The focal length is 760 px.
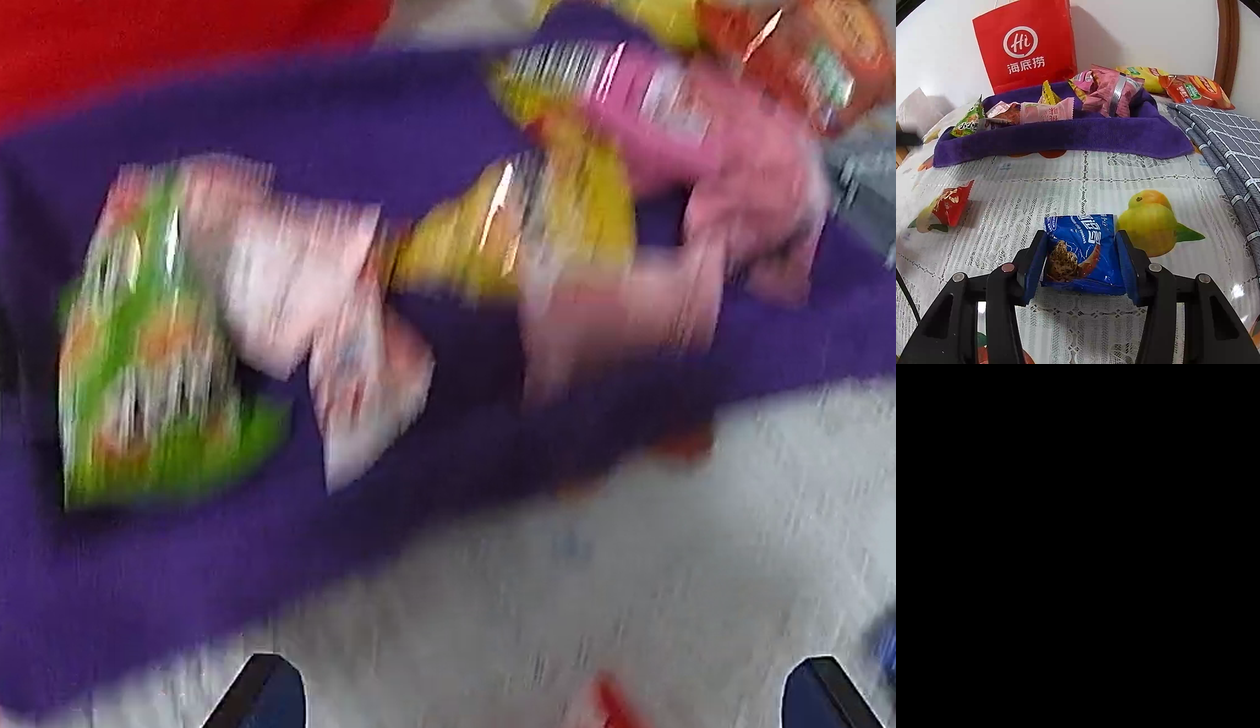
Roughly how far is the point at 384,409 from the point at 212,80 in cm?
19.0

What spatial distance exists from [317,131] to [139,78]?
9.8cm

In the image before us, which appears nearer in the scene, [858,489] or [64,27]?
[858,489]

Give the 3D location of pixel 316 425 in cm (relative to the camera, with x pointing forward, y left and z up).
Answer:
(22.6, 4.0, -1.8)

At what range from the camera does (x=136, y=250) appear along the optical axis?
191 millimetres

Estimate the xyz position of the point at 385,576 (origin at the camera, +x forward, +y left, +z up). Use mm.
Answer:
(205, 18, -59)

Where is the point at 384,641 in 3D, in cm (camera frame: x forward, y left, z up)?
(19.3, 1.9, -7.4)

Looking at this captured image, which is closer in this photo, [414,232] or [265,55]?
[414,232]

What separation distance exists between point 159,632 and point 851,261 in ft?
0.97

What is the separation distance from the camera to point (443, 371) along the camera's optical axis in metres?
0.25

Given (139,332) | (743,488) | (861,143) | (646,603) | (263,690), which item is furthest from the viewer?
(861,143)

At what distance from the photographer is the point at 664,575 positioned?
8.52 inches

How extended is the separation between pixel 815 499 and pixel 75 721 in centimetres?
24.9

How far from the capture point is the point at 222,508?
17.8 cm

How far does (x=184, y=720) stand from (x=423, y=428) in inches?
4.43

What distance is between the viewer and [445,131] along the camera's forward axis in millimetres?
338

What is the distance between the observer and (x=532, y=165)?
0.808 ft

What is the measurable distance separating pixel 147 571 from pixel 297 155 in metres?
0.20

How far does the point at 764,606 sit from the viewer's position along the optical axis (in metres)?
0.21

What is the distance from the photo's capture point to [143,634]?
0.17 m

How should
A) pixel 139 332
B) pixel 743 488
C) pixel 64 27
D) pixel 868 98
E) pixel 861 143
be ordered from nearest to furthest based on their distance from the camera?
pixel 139 332
pixel 743 488
pixel 64 27
pixel 861 143
pixel 868 98

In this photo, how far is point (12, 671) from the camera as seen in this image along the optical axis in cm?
15.1

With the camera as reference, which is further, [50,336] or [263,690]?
[50,336]
